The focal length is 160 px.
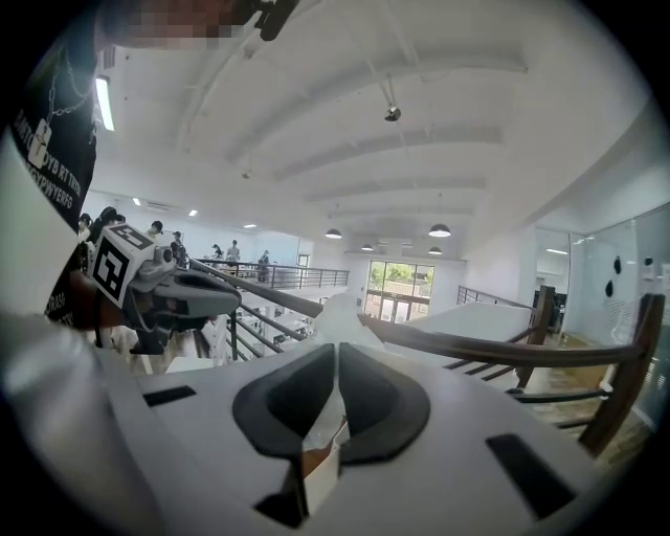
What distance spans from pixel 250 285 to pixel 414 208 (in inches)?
225.52

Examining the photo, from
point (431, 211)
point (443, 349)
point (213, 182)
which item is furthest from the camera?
point (431, 211)

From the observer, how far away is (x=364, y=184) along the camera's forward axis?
465.3 cm

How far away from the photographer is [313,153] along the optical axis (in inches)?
134.99

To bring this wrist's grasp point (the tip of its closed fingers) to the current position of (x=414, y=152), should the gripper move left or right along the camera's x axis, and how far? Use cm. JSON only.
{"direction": "right", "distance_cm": 169.7}

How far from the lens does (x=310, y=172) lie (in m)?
4.224

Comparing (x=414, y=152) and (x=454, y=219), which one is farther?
(x=454, y=219)

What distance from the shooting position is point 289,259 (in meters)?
6.476

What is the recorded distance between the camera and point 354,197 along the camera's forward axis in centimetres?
536.8

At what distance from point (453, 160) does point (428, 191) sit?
1.375 m

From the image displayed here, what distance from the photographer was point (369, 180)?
439.3 centimetres

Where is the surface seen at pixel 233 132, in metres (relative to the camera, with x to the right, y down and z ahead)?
(-2.199, -2.892, 2.430)

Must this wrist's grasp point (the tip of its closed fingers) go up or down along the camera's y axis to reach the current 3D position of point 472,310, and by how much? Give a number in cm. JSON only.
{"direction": "down", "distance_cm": 47.9}

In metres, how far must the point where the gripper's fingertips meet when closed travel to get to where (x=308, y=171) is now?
5.023

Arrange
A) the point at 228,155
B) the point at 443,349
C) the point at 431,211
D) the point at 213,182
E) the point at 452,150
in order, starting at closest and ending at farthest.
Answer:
the point at 443,349, the point at 452,150, the point at 228,155, the point at 213,182, the point at 431,211

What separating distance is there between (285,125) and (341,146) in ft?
4.550

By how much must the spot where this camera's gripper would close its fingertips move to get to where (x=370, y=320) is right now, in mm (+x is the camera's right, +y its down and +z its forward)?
(159, 190, 566)

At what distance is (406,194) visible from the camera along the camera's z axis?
14.807 ft

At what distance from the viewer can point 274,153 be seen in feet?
11.245

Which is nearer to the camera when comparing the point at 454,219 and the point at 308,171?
the point at 308,171

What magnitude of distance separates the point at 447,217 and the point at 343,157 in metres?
4.268

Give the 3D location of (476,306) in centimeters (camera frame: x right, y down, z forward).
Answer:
(169.3, 48.0, 149.6)

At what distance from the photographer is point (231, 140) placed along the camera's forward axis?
105.42 inches

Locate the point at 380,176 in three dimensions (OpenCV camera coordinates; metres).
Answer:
(1.276, -2.578, 4.077)

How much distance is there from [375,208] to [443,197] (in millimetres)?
2481

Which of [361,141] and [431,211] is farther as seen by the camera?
[431,211]

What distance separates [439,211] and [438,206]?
19.9cm
